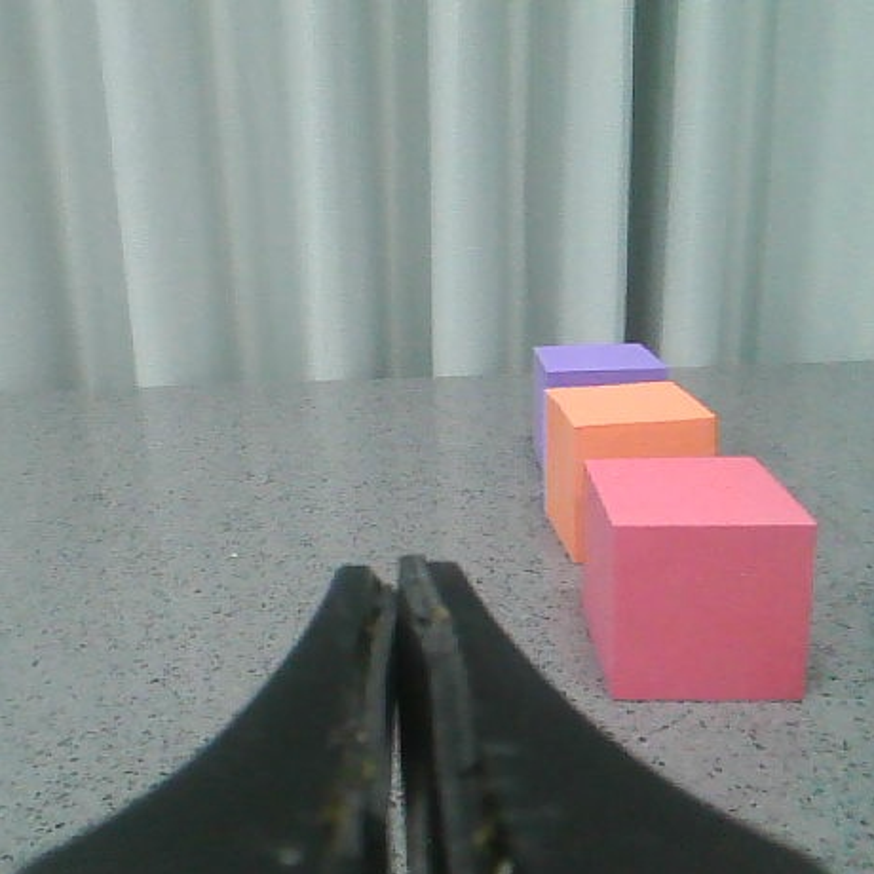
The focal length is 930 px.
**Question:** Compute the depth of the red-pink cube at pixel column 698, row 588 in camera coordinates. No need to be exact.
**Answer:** The red-pink cube at pixel column 698, row 588 sits about 29 centimetres away.

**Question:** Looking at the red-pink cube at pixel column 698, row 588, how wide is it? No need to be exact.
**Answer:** About 7 centimetres across.

